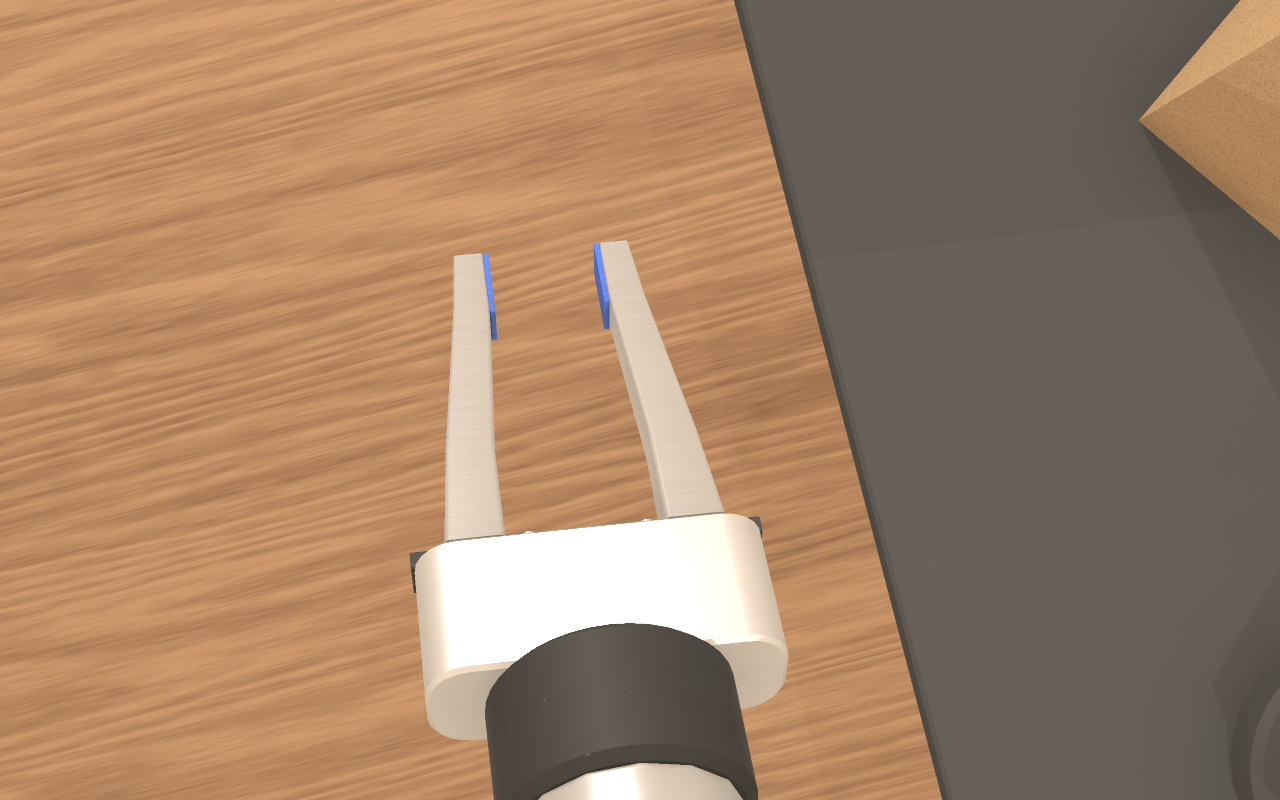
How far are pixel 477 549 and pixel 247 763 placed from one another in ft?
3.375

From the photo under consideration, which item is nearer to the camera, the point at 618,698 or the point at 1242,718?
the point at 618,698

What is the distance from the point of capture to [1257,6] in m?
0.763

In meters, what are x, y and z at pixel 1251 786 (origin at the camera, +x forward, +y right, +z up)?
(0.801, 0.251, -0.159)

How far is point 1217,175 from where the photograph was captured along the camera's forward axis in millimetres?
821

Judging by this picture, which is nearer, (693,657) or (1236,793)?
(693,657)

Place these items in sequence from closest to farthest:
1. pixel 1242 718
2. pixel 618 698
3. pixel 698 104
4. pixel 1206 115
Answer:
pixel 618 698 → pixel 1206 115 → pixel 1242 718 → pixel 698 104

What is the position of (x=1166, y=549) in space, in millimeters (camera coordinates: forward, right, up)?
(833, 225, -64)

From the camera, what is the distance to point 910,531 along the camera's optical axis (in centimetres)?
83.4

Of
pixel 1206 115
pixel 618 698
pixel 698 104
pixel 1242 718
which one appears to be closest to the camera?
pixel 618 698

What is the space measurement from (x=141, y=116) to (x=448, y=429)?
3.319 ft

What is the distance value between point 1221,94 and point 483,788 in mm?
947

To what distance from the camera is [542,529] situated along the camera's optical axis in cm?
151.7

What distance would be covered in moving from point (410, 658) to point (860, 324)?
0.770 meters

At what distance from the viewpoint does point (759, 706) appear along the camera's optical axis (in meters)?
1.515

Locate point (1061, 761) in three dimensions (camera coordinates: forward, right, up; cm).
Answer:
(83.2, 18.0, -15.4)

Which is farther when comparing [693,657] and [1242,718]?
[1242,718]

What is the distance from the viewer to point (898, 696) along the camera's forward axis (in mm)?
1514

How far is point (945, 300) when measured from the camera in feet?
2.738

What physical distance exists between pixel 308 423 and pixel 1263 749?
893mm

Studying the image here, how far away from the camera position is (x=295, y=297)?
4.985 ft

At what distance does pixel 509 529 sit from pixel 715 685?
1010mm

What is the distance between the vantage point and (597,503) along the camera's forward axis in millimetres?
1517
